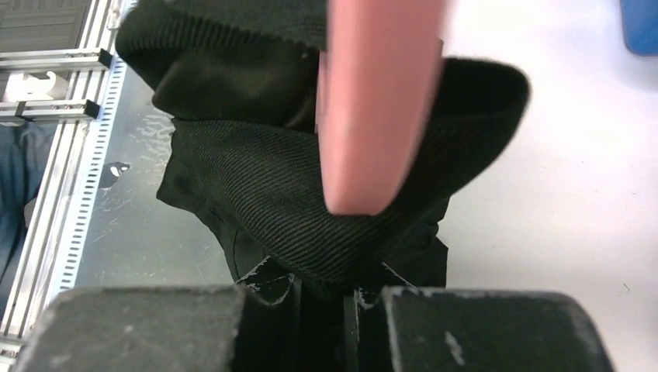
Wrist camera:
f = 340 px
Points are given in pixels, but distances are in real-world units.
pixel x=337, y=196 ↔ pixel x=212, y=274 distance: 51 cm
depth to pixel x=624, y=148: 46 cm
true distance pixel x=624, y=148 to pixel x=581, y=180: 7 cm
